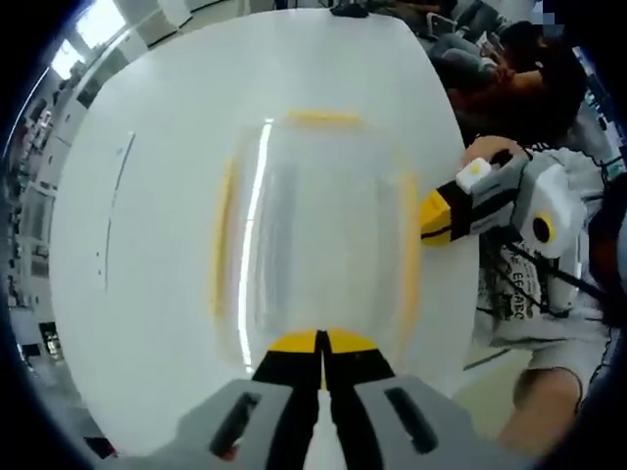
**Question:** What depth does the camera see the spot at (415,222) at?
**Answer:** Roughly 8.1 in.

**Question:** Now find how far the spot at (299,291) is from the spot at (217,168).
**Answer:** Roughly 6.8 in.

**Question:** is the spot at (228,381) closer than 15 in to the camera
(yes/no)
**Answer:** Yes.

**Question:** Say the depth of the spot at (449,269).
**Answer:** Roughly 7.8 in.

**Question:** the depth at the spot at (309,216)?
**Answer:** Roughly 8.3 in.

